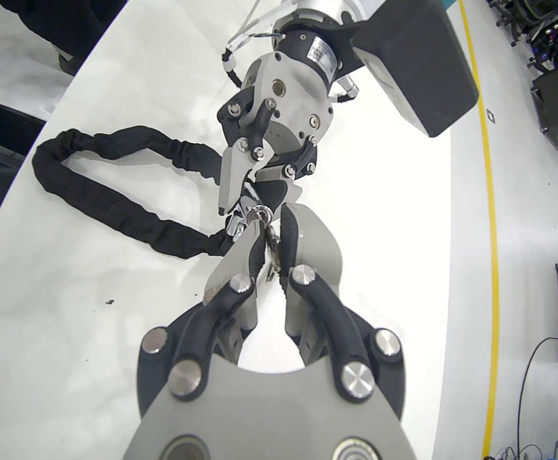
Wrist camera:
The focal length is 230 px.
I'm trying to tell which is farther from the camera, the surface at column 249, row 170 or the surface at column 268, row 50.
I think the surface at column 268, row 50.
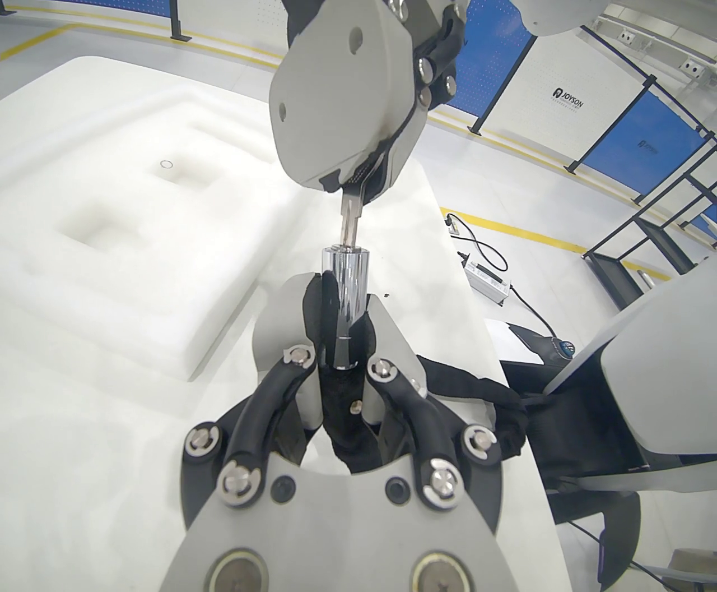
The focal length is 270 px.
I'm trying to tell which is farther from the camera, the surface at column 606, row 62 or the surface at column 506, row 278.
I think the surface at column 606, row 62.
